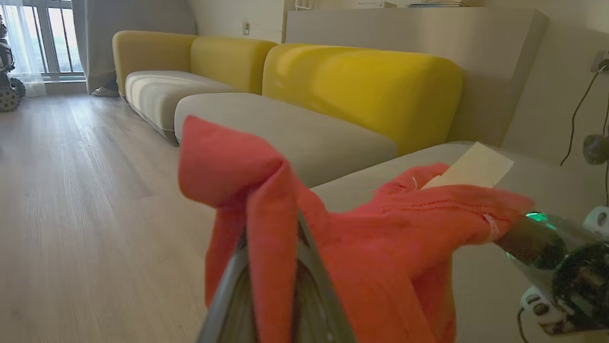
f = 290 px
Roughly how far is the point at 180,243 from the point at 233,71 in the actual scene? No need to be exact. about 1.5 meters
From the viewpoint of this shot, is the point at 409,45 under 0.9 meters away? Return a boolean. false
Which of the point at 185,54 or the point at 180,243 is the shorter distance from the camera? the point at 180,243
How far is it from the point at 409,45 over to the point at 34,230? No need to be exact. about 1.8 meters
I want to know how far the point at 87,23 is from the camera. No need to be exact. about 2.5 meters
